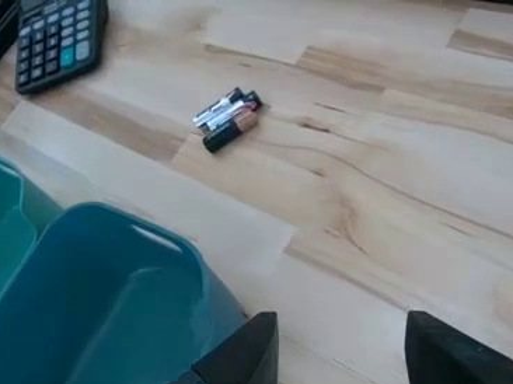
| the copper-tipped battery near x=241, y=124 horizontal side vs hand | left |
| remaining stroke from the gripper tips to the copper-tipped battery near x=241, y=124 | 30.4cm |
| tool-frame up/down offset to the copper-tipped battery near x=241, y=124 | up by 2.6cm |
